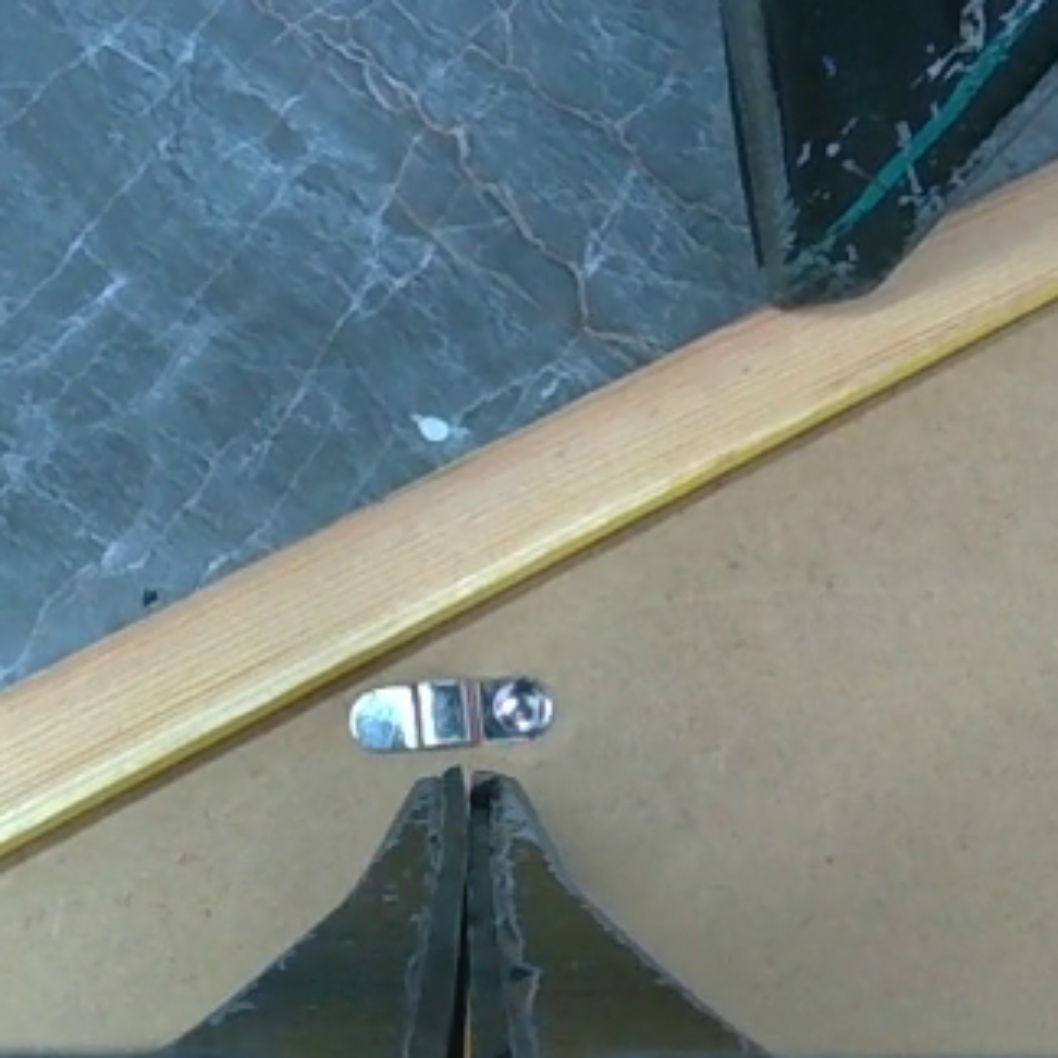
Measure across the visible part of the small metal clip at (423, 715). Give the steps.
Actual size ≈ 2.4 cm
Edge pixels: (350, 718), (552, 710)
Size in the image = √((552 − 350)² + (718 − 710)²) = 202 px
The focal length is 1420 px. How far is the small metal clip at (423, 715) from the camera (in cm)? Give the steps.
Distance = focal length × actual size ÷ size in the image = 1420 × 2.4 ÷ 202 = 16.9 cm
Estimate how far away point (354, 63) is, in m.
0.194
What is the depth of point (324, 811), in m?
0.161
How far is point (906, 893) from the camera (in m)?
0.169
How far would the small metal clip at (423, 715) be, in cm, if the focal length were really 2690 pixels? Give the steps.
Distance = focal length × actual size ÷ size in the image = 2690 × 2.4 ÷ 202 = 32.0 cm
